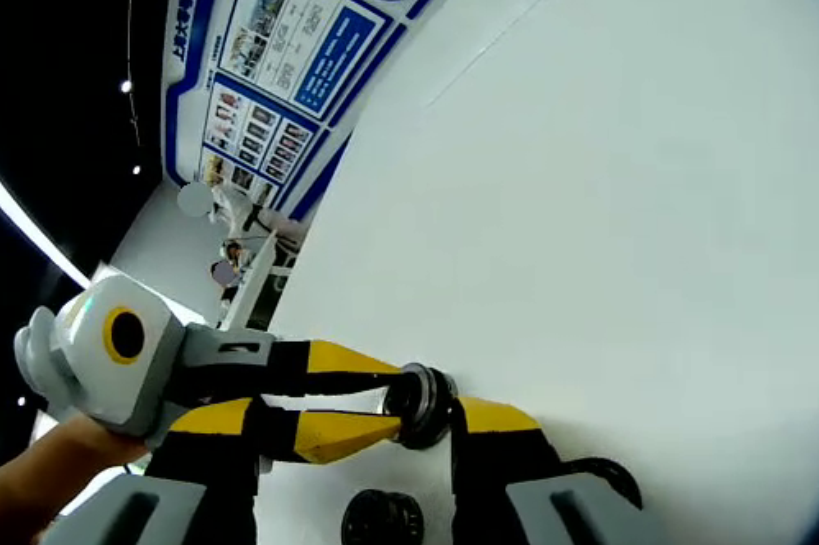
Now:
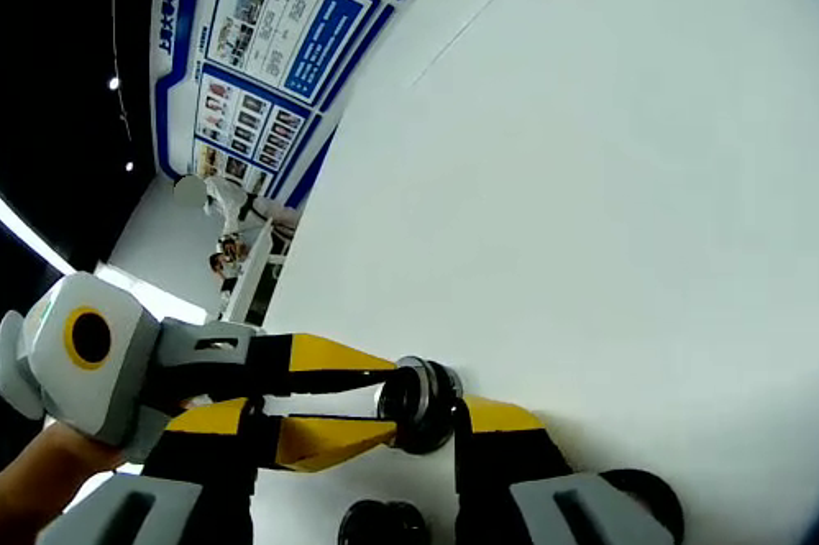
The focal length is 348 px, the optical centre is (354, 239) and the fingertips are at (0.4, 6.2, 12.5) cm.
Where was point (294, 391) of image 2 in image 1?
[308, 392]
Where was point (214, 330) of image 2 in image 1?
[236, 335]
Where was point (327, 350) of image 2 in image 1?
[340, 355]
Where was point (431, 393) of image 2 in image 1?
[430, 395]
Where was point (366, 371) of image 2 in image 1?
[375, 374]
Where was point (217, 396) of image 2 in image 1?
[225, 397]
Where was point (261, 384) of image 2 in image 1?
[280, 385]
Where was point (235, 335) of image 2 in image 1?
[257, 340]
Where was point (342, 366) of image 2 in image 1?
[353, 369]
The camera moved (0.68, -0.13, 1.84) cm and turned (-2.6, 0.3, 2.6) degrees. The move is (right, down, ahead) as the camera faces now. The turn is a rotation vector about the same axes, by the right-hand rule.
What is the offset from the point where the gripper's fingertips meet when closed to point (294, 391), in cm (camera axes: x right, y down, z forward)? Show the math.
Same point in image 1: (308, 392)
Lens distortion: too large to triangulate
Depth ≈ 15.2 cm
Right of the camera ≈ -2.9 cm
Down from the camera ≈ 7.2 cm
Offset = (right, down, depth) - fingertips = (-2.9, 7.2, 15.2) - (0.4, 6.2, 12.5) = (-3.3, 1.0, 2.7) cm
Between the fingers? no
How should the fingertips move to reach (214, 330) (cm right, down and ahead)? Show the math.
Same point in image 1: (236, 335)
Lens distortion: too large to triangulate
Depth ≈ 16.6 cm
Right of the camera ≈ -7.3 cm
Down from the camera ≈ 4.8 cm
Offset = (right, down, depth) - fingertips = (-7.3, 4.8, 16.6) - (0.4, 6.2, 12.5) = (-7.7, -1.4, 4.1) cm
Between the fingers? no
